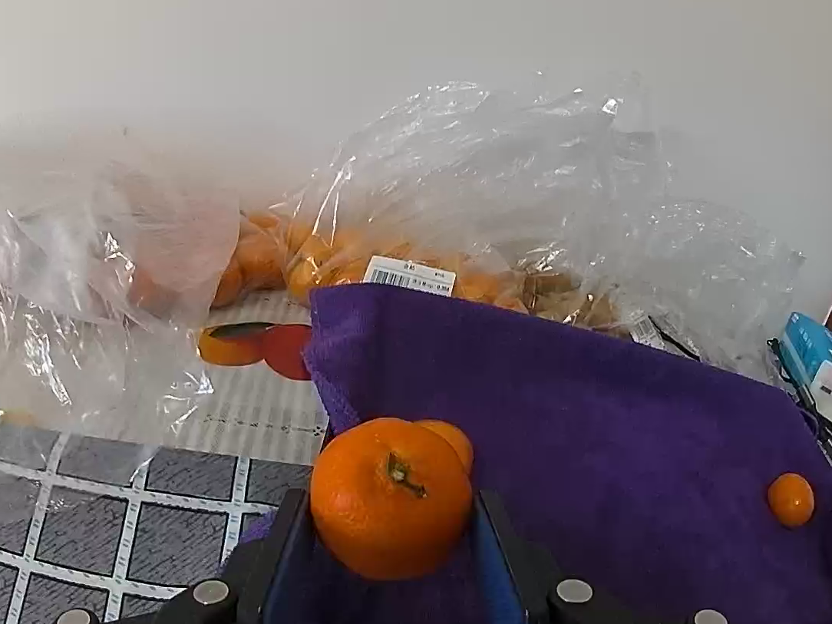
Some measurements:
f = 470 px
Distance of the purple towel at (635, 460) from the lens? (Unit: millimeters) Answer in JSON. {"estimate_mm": 235}
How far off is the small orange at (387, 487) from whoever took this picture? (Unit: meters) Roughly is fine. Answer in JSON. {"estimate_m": 0.10}
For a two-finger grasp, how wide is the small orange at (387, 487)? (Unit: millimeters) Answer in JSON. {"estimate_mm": 38}
